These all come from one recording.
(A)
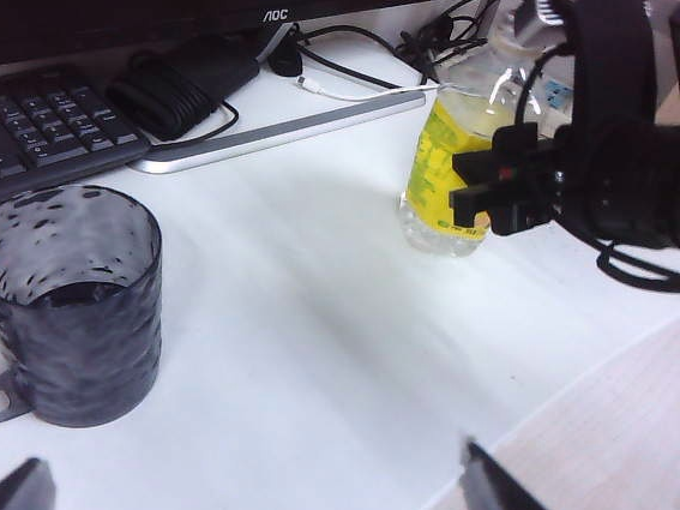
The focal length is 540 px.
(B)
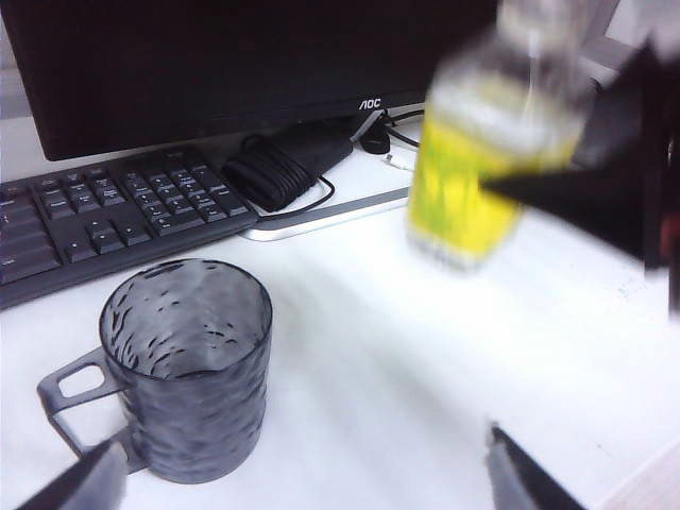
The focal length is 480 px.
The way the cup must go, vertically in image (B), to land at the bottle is up.
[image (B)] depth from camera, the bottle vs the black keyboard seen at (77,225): closer
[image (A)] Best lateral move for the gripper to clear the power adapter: right.
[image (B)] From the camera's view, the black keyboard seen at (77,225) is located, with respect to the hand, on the left.
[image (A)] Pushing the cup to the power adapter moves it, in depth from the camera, farther
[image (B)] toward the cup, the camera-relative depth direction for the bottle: farther
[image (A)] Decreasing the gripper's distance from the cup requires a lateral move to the left.
